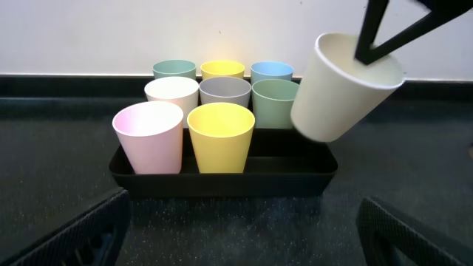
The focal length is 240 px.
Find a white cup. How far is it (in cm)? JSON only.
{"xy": [345, 87], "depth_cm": 17.2}
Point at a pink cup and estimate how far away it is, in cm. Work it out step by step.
Location: (146, 124)
Edge pixels: (147, 102), (147, 173)
Apparent span = 173 − 102 = 71 px
Real span ≈ 8.5 cm
Distance from the camera = focal length × real span / apparent span = 240 × 8.5 / 71 = 28.7 cm
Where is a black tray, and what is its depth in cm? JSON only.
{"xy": [291, 165], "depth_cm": 32.8}
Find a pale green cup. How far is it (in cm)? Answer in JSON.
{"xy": [275, 91], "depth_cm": 36.7}
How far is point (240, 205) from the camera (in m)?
0.276
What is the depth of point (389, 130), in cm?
41.5
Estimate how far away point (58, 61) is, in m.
0.451
